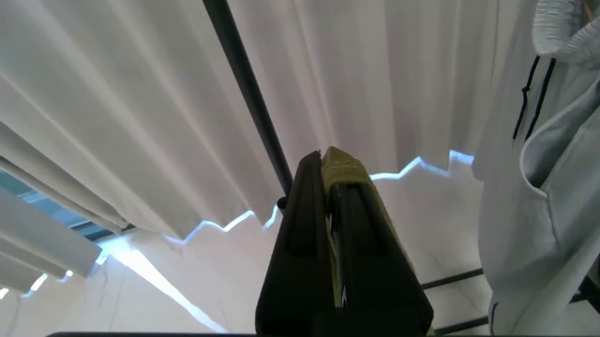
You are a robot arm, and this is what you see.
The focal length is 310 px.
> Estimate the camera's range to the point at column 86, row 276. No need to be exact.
143 cm
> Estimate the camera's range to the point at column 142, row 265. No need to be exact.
140 cm
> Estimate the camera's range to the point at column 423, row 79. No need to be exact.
106 cm
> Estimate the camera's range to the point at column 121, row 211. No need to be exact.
134 cm
